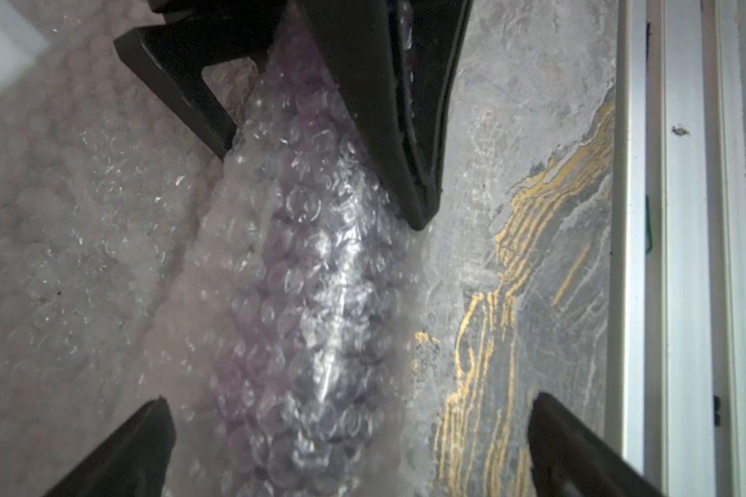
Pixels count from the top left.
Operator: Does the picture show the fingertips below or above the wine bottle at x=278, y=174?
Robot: below
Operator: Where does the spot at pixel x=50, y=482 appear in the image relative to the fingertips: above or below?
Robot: below
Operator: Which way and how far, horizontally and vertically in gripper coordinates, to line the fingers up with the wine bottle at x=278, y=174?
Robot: 0.019m left and 0.044m up
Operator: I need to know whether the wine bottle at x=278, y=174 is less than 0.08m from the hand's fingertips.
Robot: yep
